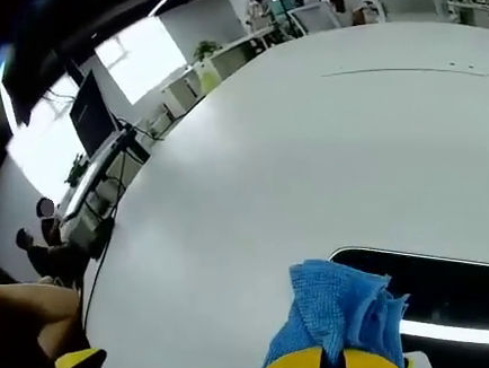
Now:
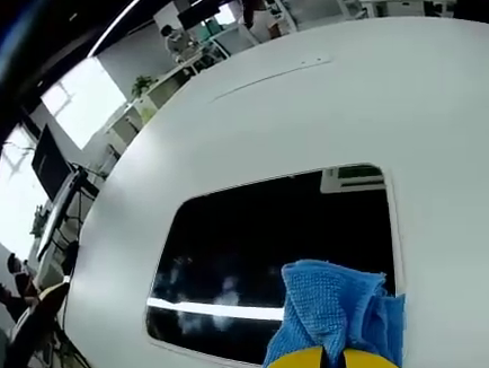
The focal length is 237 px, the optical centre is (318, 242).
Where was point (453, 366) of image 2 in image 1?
out of view
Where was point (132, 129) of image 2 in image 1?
[190, 92]
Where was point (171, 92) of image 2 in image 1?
[237, 61]
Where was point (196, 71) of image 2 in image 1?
[266, 45]
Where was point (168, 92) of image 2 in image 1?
[232, 61]
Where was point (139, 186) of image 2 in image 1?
[218, 173]
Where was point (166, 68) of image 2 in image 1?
[232, 36]
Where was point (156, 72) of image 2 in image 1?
[220, 39]
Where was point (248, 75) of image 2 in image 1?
[366, 57]
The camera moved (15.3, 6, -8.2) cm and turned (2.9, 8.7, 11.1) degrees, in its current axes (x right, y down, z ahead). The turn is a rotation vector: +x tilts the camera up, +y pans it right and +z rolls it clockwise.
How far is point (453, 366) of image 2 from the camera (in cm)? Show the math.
In image 1: out of view, so can't triangulate
Depth by eye ≈ 10.9 cm
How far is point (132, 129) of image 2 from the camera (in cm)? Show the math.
In image 1: (190, 92)
Lens distortion: too large to triangulate
Depth by eye ≈ 307.6 cm
